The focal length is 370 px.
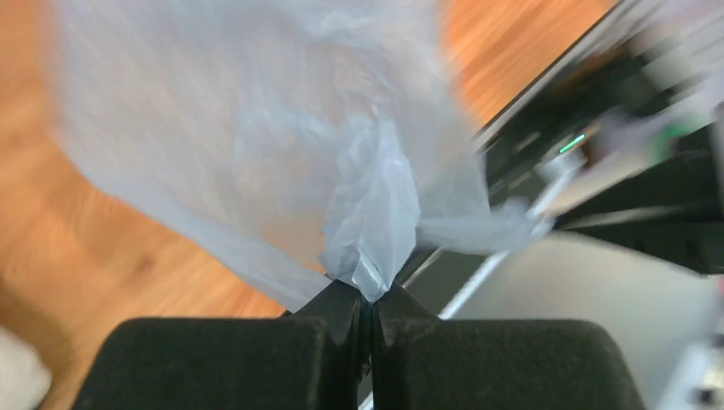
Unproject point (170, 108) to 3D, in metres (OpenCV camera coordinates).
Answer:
(-0.182, -0.092, 0.335)

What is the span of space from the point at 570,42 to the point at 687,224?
50.6 cm

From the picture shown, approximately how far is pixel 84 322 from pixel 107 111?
181mm

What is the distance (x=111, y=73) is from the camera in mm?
328

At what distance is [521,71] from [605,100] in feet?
0.434

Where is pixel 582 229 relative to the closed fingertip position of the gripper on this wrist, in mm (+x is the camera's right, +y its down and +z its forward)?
(127, -6, 66)

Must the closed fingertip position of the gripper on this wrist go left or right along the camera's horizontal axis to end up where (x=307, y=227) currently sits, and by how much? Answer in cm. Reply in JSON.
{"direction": "left", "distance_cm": 5.9}

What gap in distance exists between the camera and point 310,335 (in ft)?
0.117

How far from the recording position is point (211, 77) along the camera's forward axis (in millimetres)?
349

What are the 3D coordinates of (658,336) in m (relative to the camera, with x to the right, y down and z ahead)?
(0.431, 0.189, 0.541)

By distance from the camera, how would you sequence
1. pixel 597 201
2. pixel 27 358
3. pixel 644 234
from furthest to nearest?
pixel 27 358, pixel 597 201, pixel 644 234

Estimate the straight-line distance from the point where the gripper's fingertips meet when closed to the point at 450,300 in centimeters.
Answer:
29.9

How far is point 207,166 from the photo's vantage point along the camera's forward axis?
0.339 meters

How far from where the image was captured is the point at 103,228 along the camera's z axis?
0.314m

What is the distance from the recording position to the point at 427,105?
1.451 ft

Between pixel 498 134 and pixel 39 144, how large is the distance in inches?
18.87

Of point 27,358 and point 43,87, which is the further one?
point 43,87

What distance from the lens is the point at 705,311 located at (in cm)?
58.7

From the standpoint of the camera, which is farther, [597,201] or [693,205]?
[597,201]

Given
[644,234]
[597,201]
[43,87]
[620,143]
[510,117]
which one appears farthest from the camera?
[620,143]

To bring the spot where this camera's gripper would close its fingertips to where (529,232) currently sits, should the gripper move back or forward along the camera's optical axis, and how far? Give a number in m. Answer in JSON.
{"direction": "forward", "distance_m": 0.105}

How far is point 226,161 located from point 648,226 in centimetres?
32.1

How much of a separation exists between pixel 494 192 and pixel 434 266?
0.417 feet

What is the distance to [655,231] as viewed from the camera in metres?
0.173

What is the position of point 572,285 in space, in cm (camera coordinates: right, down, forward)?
(27.4, 10.3, 49.2)

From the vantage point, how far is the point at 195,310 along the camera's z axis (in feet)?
1.085

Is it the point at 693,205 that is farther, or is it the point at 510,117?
the point at 510,117
